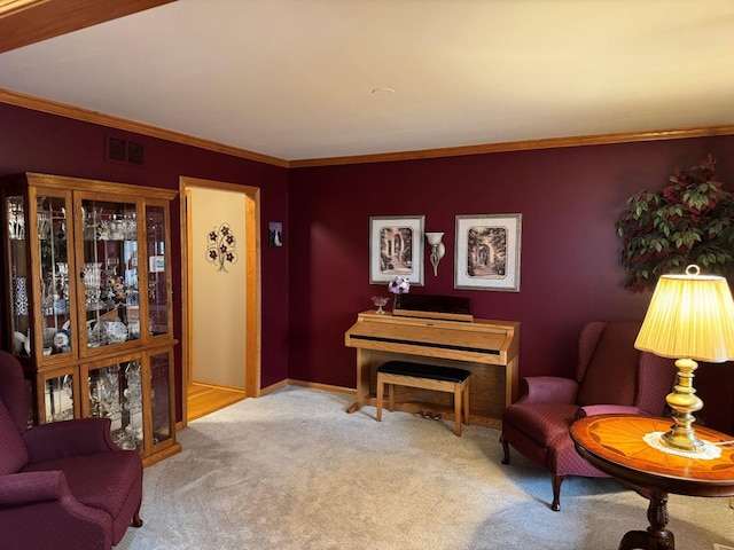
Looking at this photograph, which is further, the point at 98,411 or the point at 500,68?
the point at 98,411

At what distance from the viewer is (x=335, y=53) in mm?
2143

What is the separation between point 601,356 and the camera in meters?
3.49

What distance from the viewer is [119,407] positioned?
129 inches

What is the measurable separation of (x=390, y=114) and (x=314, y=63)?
998 millimetres

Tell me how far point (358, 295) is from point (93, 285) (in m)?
2.41

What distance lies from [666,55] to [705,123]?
5.16ft

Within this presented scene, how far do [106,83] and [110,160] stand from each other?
2.99 ft

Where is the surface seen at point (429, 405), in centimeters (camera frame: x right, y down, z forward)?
(56, 117, 445)

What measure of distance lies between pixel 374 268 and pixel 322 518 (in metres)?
2.50

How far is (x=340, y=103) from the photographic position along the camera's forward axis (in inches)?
116

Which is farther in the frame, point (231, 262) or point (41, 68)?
point (231, 262)

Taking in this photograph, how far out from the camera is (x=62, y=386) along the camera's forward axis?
2.90 metres

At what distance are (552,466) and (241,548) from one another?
1761mm

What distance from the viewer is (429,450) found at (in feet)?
11.9

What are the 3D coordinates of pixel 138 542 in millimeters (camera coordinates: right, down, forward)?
(-1143, 1337, 2471)

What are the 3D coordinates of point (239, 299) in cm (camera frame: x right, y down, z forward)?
(-129, 25, 501)

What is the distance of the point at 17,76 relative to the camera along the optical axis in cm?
251

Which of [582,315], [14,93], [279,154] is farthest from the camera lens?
[279,154]

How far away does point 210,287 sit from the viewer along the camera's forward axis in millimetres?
5211

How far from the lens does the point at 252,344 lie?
15.8 feet

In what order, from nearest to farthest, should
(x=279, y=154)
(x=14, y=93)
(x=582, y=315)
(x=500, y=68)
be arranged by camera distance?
1. (x=500, y=68)
2. (x=14, y=93)
3. (x=582, y=315)
4. (x=279, y=154)

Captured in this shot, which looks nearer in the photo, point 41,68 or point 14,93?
point 41,68
